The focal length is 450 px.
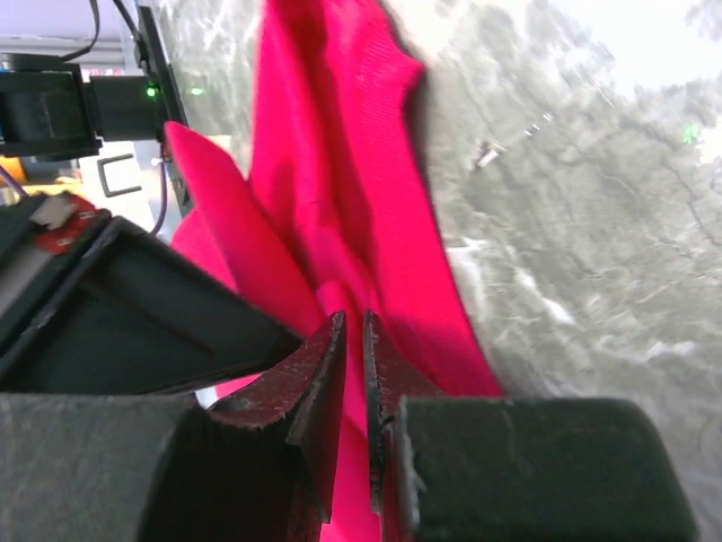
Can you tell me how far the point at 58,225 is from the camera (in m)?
0.133

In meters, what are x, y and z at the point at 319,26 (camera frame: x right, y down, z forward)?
(-0.017, -0.081, 0.148)

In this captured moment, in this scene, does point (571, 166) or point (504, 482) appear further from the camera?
point (571, 166)

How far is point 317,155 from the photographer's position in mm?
152

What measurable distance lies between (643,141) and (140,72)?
61.5 cm

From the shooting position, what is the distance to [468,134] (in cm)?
11.5

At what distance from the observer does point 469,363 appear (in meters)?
0.130

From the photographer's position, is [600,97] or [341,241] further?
[341,241]

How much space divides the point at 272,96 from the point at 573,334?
134 millimetres

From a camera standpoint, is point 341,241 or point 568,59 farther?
point 341,241

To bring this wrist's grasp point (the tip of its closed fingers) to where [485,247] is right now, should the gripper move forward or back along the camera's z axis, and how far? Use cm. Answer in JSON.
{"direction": "back", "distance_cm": 3.1}

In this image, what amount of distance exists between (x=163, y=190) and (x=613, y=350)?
1.850 ft

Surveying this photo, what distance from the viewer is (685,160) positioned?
0.074 m

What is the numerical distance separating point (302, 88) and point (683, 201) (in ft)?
0.385

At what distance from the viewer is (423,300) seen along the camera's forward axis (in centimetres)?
14.0

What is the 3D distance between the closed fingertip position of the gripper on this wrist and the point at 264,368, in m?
0.039

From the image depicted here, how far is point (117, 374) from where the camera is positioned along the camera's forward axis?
5.50 inches

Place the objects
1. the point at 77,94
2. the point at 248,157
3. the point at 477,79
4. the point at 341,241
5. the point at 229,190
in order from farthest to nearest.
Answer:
the point at 77,94 > the point at 248,157 > the point at 229,190 > the point at 341,241 > the point at 477,79

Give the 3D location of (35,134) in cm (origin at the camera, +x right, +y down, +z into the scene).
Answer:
(-28.7, -11.4, 37.5)

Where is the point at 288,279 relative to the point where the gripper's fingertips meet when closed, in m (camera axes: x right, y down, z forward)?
(-0.029, -0.014, 0.036)

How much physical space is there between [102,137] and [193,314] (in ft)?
1.232

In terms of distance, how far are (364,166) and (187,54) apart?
29.4 centimetres

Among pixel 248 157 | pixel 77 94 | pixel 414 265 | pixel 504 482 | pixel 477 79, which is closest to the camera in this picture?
pixel 504 482

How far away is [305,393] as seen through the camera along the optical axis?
0.089 m

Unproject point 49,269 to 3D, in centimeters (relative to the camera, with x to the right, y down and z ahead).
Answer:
(-9.5, 0.0, 13.0)

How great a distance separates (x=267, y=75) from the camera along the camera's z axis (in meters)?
0.163

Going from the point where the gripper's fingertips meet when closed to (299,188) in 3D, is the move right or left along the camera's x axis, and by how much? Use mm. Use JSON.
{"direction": "left", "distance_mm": 22}
